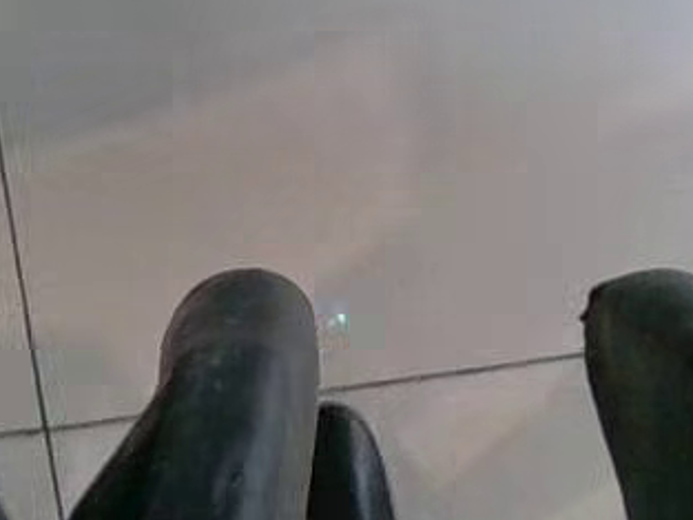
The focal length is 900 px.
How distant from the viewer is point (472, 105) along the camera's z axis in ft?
1.92

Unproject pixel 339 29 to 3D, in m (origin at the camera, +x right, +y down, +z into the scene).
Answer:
(-0.005, -0.151, 0.580)

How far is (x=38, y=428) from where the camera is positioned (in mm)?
614

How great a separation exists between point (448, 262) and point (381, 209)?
2.25 inches

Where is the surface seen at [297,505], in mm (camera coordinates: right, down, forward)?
(-4, 22, 79)

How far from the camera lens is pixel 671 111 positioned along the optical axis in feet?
1.94

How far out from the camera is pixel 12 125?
593mm

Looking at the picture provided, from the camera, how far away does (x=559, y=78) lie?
586 millimetres

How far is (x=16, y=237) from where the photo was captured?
60.1 centimetres

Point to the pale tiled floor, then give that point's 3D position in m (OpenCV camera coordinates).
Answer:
(406, 38), at (0.039, -0.145, 0.580)

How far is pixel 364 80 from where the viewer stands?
583mm

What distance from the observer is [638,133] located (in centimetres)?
59.0

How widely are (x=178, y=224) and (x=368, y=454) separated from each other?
0.663 feet

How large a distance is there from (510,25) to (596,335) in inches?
20.21

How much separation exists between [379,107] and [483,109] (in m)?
0.07
